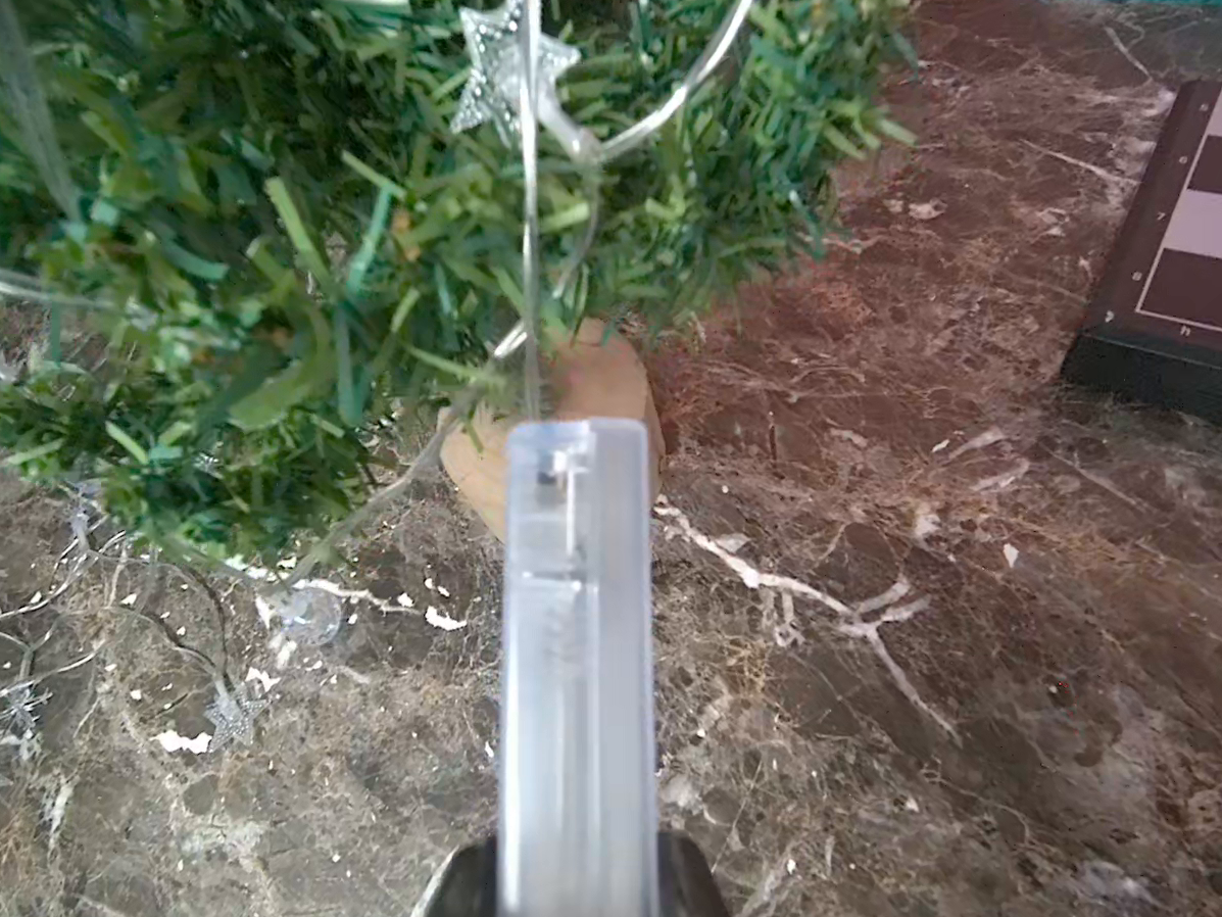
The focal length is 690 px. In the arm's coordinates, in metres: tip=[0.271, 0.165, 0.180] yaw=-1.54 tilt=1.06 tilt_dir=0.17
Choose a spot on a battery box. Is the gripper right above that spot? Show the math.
Battery box: pixel (576, 667)
Spot straight below the gripper: (569, 882)
Error right in the image ≈ 0.007 m
Error up in the image ≈ 0.020 m
Image right, in the arm's axes = (cos(yaw), sin(yaw)) = (cos(-1.54), sin(-1.54)) = (0.031, -1.000)
Image up, in the arm's axes = (-sin(yaw), cos(yaw)) = (1.000, 0.031)
Move = error right * image right + error up * image up = 0.007 * (0.031, -1.000) + 0.020 * (1.000, 0.031) = (0.020, -0.006) m
Target = tip + move = (0.271, 0.165) + (0.020, -0.006) = (0.291, 0.159) m
Length of the move = sqrt(0.020^2 + (-0.006)^2) = 0.021 m
Lined up (within 0.02 m)? 0.021 >= 0.02, so no
